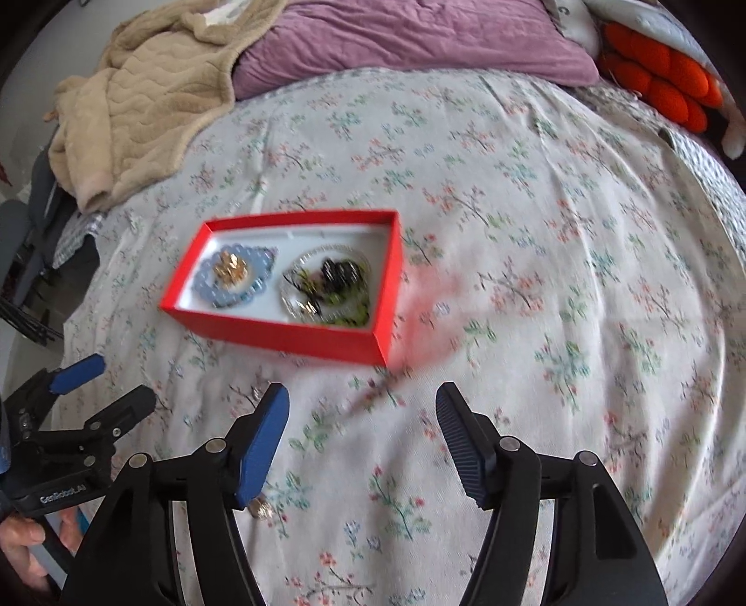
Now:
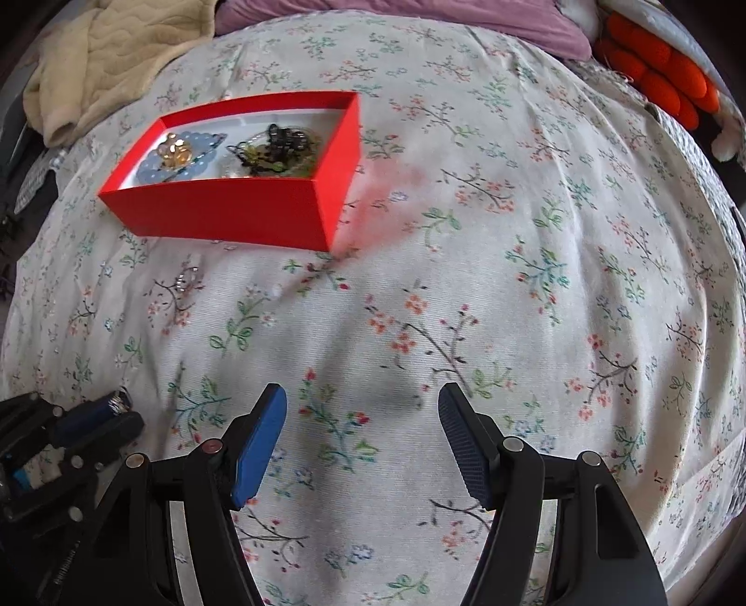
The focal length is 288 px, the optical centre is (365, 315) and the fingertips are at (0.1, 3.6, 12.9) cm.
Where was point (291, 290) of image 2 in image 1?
[358, 405]
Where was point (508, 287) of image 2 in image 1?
[535, 387]
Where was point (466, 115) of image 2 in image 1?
[495, 199]
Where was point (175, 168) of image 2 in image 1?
[234, 286]
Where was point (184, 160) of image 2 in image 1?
[241, 276]
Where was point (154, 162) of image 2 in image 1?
[209, 273]
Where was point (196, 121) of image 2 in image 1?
[243, 230]
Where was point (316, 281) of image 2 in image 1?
[378, 399]
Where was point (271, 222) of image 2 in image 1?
[336, 351]
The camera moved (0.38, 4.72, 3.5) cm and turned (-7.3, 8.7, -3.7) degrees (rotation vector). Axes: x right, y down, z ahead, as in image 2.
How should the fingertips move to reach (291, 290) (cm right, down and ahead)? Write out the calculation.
Match in image 1: (358, 405)
Lens distortion: small
Corrected for the turn = (358, 405) rotated by (7.3, -8.7, 3.7) degrees = (310, 365)
Shift in y = 365 - 290 = 75 px
Pixels from centre = 365 - 315 = 50 px
Depth = (focal length · move down - pixels from centre · move ahead) / shift = (288 · 4.72 - 50 · 3.5) / 75 = (1359.36 - 175) / 75 = 1184.36 / 75 = 15.8 cm
Right of the camera ≈ -4.2 cm
Down from the camera ≈ -1.4 cm
From the fingertips = (right, down, depth) - fingertips = (-4.2, -1.4, 15.8) - (0.1, 3.6, 12.9) = (-4.3, -5.0, 2.9) cm
Between the fingers? no
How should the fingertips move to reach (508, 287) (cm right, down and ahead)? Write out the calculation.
Match in image 1: (535, 387)
Lens distortion: too large to triangulate
Estimated depth ≈ 14.5 cm
Right of the camera ≈ 7.9 cm
Down from the camera ≈ -1.5 cm
From the fingertips = (right, down, depth) - fingertips = (7.9, -1.5, 14.5) - (0.1, 3.6, 12.9) = (7.8, -5.1, 1.6) cm
Between the fingers? no
